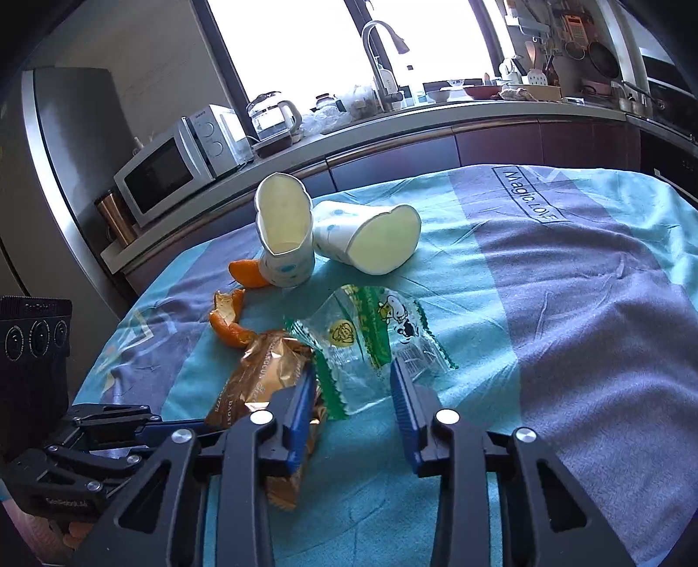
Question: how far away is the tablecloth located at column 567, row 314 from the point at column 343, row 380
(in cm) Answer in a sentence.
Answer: The point at column 343, row 380 and the tablecloth located at column 567, row 314 are 13.4 cm apart.

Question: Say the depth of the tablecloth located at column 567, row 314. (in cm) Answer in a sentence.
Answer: The tablecloth located at column 567, row 314 appears at a camera distance of 12.0 cm.

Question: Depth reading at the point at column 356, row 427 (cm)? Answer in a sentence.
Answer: The distance between the lens and the point at column 356, row 427 is 12.0 cm.

